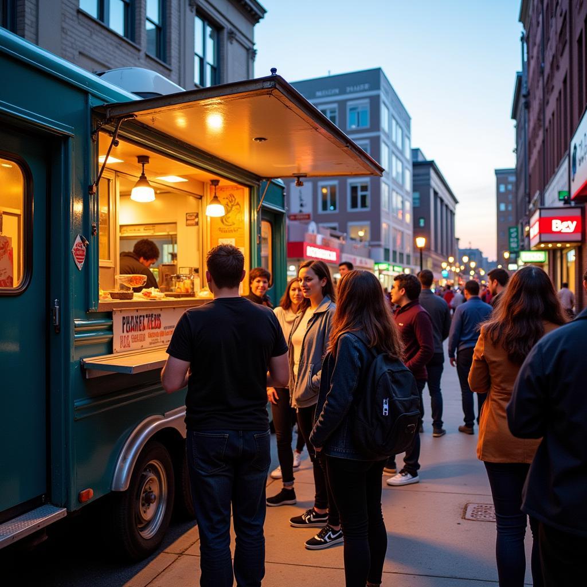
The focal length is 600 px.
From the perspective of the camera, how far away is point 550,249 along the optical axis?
72.3ft

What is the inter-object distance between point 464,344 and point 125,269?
4164 millimetres

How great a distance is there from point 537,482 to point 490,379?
1244 millimetres

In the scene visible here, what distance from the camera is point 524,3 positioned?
3322cm

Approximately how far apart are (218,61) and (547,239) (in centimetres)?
1030

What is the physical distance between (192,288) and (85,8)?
836cm

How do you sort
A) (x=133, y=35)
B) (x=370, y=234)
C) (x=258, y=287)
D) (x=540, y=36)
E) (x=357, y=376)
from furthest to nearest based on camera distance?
(x=370, y=234)
(x=540, y=36)
(x=133, y=35)
(x=258, y=287)
(x=357, y=376)

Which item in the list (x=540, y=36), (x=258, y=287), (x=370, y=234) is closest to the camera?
(x=258, y=287)

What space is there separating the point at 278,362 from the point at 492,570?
2.02 metres

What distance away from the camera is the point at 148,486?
163 inches

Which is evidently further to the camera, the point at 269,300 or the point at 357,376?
the point at 269,300

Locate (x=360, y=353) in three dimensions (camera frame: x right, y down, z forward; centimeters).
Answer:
(34, 30, 302)

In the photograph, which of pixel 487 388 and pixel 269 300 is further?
pixel 269 300

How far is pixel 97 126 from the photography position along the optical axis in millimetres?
3740

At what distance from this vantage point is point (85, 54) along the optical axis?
1205cm

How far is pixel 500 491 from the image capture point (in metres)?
3.11

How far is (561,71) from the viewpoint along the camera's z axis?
59.7 ft

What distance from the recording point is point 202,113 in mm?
4145

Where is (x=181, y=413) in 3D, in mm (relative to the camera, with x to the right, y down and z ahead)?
(-844, 900, 4547)

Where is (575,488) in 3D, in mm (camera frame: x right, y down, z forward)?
(899, 622, 1923)

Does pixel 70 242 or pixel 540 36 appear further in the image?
pixel 540 36

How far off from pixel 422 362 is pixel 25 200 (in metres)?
3.72

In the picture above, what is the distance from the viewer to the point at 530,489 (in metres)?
2.08
